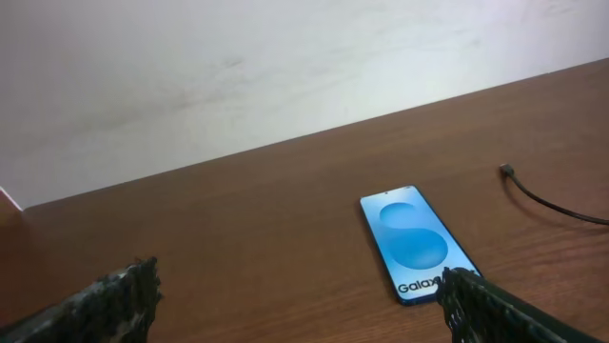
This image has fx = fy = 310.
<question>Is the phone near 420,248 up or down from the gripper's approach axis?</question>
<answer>down</answer>
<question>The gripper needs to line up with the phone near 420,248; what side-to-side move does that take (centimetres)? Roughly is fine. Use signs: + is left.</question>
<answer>-12</answer>
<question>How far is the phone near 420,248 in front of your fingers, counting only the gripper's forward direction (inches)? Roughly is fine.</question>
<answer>7</answer>
